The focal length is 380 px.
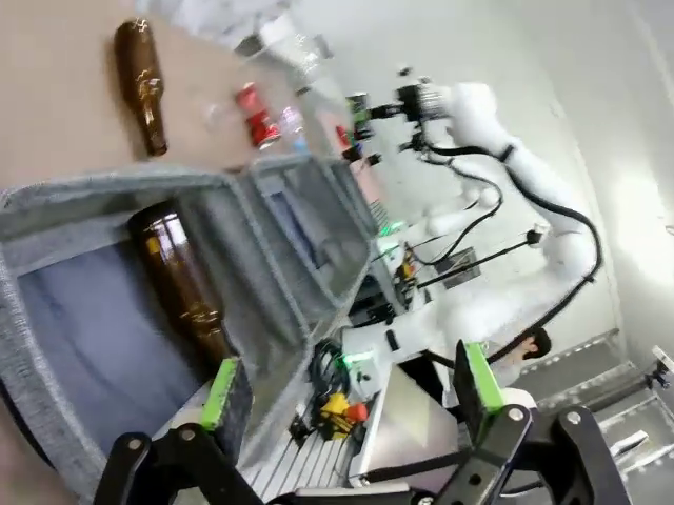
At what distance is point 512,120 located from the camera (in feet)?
9.126

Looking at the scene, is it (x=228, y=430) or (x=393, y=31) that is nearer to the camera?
(x=228, y=430)

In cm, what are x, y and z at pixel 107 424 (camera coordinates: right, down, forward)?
(-16.5, 11.9, 22.2)

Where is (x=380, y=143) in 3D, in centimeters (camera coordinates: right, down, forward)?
(36.2, -97.5, 310.9)

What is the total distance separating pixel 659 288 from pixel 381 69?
2803mm

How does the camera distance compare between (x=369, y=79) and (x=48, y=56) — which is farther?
(x=369, y=79)

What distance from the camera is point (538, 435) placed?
8.5 cm

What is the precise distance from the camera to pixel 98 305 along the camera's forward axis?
25.8 cm

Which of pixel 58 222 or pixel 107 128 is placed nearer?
pixel 58 222

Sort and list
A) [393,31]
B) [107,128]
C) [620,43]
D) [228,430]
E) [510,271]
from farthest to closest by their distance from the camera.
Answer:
[510,271] → [393,31] → [620,43] → [107,128] → [228,430]

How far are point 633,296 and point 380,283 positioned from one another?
7.854 ft

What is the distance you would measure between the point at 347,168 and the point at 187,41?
543mm

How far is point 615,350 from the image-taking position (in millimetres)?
2889

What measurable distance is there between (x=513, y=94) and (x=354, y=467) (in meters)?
3.002

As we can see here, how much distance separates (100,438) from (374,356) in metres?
0.791

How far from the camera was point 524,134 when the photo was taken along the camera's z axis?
9.145 ft

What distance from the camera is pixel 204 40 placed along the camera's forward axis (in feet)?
2.034

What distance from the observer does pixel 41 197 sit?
17.4 cm

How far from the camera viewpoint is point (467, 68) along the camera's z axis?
8.989 feet

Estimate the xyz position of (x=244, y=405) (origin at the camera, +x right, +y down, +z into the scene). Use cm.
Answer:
(-3.2, 5.1, 12.3)

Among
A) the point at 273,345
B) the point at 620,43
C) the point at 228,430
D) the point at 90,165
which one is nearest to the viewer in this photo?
the point at 228,430

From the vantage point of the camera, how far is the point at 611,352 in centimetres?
290.1

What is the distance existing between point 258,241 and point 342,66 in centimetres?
302.0
